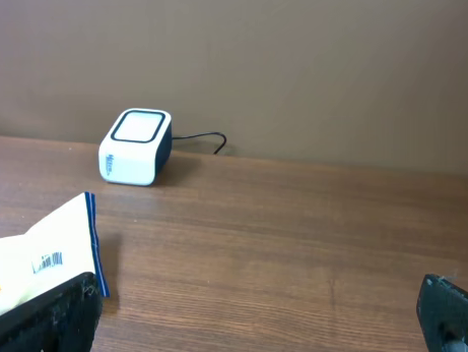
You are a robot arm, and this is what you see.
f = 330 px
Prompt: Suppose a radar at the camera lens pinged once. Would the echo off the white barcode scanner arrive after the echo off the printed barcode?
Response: yes

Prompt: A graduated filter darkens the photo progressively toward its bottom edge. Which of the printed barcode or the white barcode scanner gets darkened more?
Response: the printed barcode

